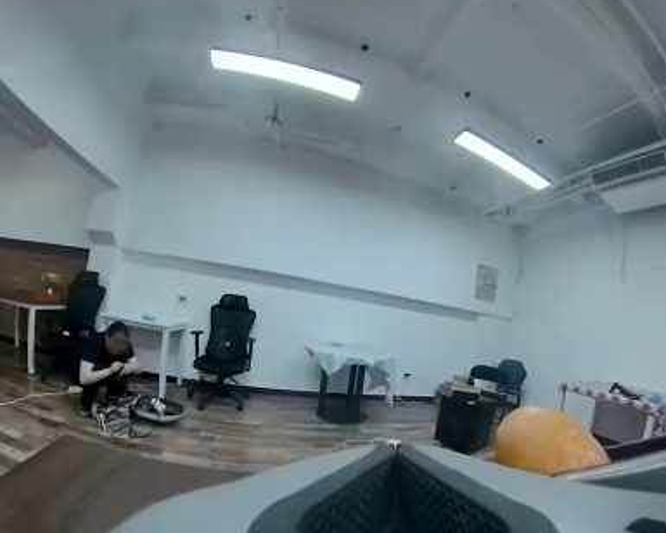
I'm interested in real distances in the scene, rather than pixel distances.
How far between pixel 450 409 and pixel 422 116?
10.332 ft

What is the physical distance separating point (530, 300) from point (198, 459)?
462.8 centimetres

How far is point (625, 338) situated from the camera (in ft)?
5.927

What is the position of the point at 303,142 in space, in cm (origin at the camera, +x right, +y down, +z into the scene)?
(-41.2, -159.7, 339.5)

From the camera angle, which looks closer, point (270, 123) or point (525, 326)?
point (270, 123)

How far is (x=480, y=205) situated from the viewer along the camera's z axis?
3.733m

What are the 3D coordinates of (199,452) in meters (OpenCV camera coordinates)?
(-1.038, 1.277, 1.579)

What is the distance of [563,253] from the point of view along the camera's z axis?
301.3 centimetres

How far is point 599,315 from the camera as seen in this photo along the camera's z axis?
223.1 centimetres

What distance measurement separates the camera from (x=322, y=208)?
3.423m

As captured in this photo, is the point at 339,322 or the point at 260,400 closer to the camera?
the point at 260,400

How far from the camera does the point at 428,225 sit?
3.630 m

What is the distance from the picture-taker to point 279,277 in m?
3.272

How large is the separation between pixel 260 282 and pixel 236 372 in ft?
3.651

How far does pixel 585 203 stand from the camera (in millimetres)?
2715

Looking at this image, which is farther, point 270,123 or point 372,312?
point 372,312

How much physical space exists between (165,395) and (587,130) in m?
5.293
